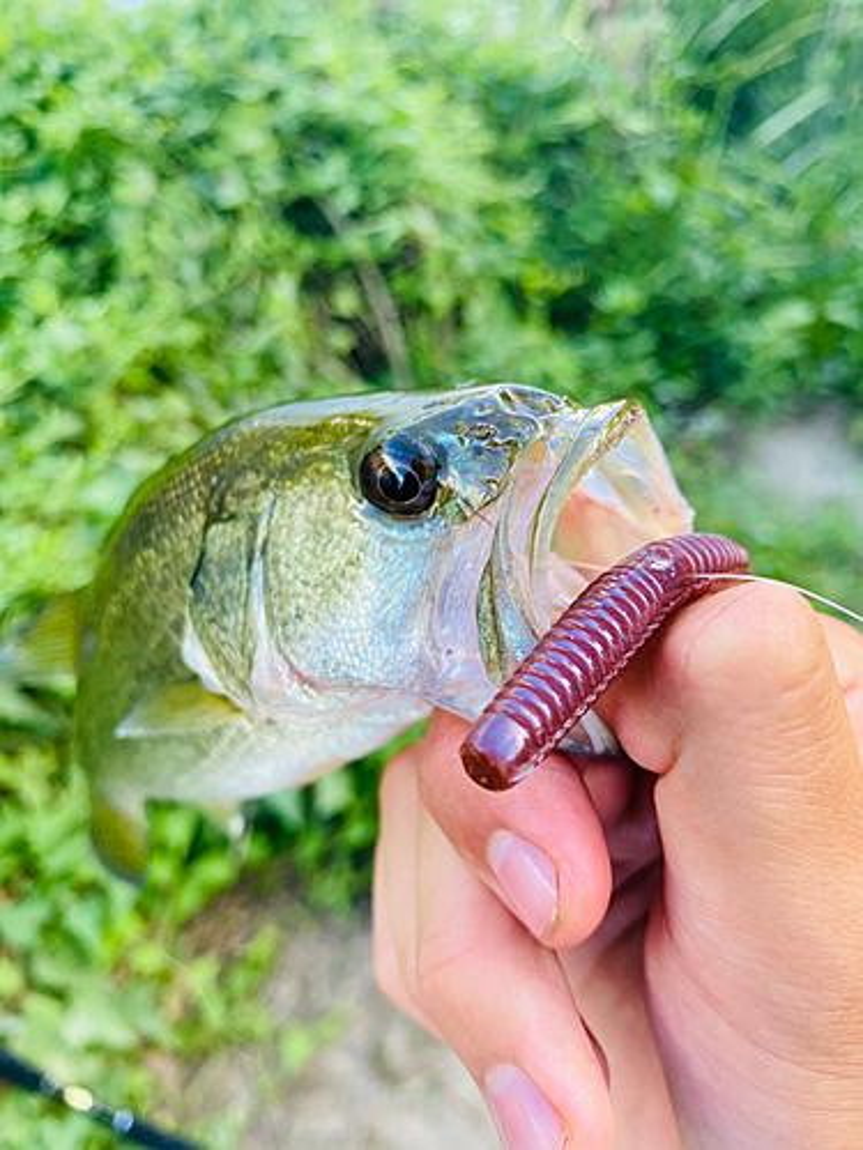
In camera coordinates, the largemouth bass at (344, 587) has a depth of 7.4 inches.
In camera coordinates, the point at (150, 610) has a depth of 8.9 inches.
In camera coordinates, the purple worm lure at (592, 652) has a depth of 5.3 inches.
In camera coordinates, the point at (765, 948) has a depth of 6.4 inches.
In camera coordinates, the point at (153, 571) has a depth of 8.8 inches.
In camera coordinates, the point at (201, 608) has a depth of 8.4 inches.
